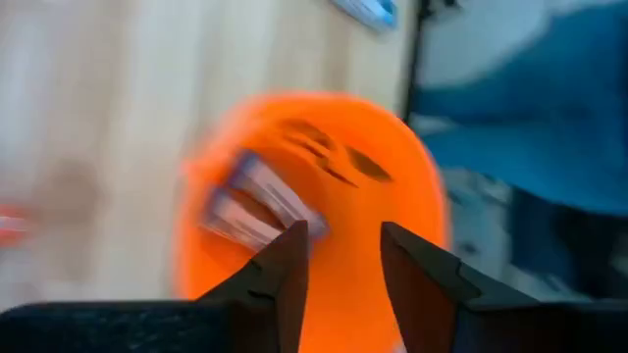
| depth at the orange-red basket at pixel x=324, y=186 (mm) | 257 |
| sideways alignment to the orange-red basket at pixel x=324, y=186 (mm; count right as positive) | -5 |
